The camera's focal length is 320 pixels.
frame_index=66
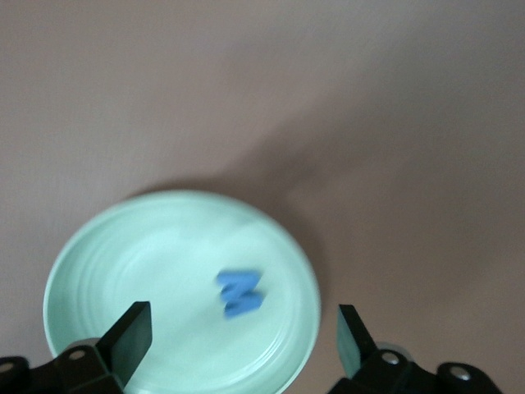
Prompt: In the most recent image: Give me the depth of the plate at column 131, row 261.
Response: About 23.8 cm

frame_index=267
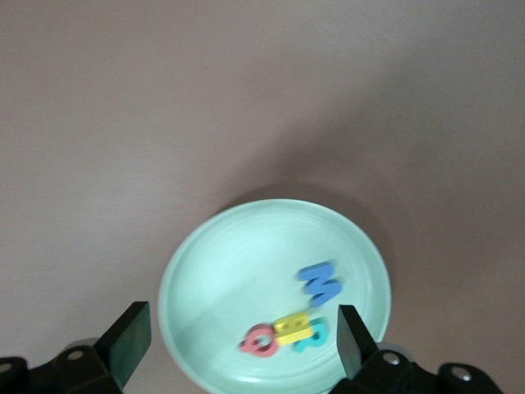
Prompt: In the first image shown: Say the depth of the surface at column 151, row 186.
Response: About 23.0 cm

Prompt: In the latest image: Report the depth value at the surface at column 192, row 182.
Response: About 27.2 cm

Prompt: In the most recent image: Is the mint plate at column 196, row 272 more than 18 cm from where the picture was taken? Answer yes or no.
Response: Yes

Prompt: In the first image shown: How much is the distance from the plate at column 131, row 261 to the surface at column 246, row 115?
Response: About 13.8 cm

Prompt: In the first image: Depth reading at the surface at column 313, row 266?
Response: About 25.7 cm

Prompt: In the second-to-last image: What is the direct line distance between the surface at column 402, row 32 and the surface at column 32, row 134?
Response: About 26.2 cm

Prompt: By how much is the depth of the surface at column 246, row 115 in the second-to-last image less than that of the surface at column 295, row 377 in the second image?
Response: 8.4 cm

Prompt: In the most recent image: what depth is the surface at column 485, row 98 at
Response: About 26.7 cm

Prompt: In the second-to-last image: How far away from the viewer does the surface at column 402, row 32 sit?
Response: About 21.7 cm

